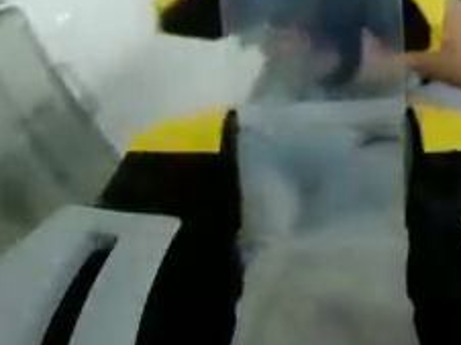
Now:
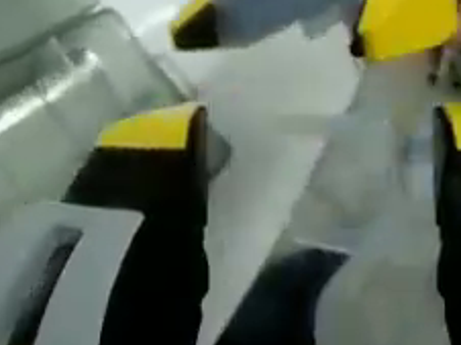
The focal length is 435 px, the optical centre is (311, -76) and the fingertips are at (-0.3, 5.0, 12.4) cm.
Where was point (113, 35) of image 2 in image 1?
[16, 36]
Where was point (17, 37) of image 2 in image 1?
out of view
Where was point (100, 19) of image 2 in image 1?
[6, 17]
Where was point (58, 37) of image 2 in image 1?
out of view
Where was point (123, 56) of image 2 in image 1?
[24, 58]
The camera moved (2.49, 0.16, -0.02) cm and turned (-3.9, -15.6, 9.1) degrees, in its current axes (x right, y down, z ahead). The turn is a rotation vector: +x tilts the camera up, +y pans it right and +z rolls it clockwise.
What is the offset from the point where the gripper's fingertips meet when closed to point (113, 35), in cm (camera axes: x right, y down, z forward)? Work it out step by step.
Same point in image 1: (16, 36)
Lens distortion: too large to triangulate
Depth by eye ≈ 23.6 cm
Right of the camera ≈ -12.0 cm
Down from the camera ≈ 6.7 cm
Offset = (right, down, depth) − fingertips = (-12.0, 6.7, 23.6) − (-0.3, 5.0, 12.4) = (-11.7, 1.7, 11.2) cm
Between the fingers? no
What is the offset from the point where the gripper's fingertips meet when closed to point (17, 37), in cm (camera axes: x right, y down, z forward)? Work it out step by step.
Same point in image 1: out of view, so can't triangulate
Depth by eye ≈ 20.1 cm
Right of the camera ≈ -16.9 cm
Down from the camera ≈ 6.5 cm
Offset = (right, down, depth) − fingertips = (-16.9, 6.5, 20.1) − (-0.3, 5.0, 12.4) = (-16.6, 1.5, 7.7) cm
Between the fingers? no
